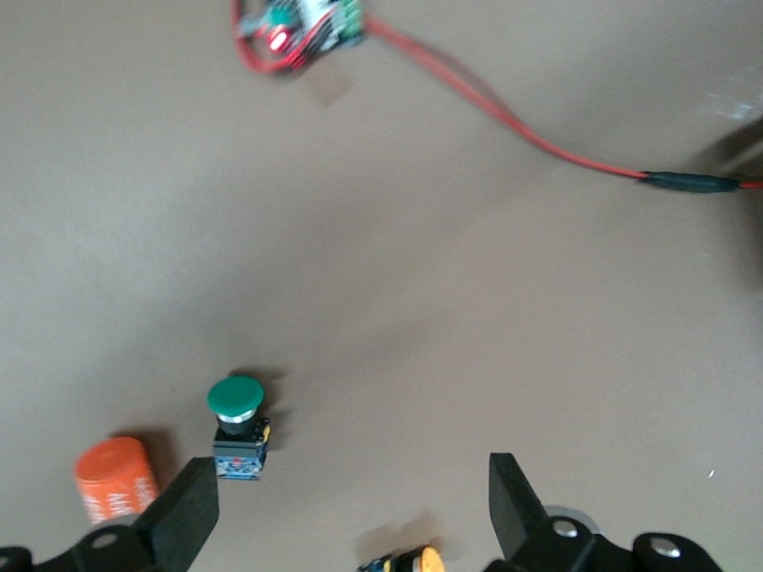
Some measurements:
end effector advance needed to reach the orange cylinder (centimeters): 16.9
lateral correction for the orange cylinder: left
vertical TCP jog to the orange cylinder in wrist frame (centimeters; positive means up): -8.7
